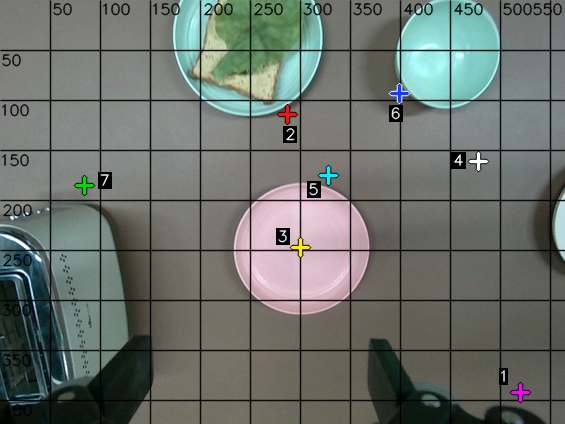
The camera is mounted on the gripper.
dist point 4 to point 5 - 22.4 cm.
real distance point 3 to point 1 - 45.0 cm.
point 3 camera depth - 55.4 cm.
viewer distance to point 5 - 54.1 cm.
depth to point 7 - 53.5 cm.
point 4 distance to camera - 54.2 cm.
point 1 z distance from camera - 60.0 cm.
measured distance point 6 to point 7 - 47.5 cm.
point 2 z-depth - 52.6 cm.
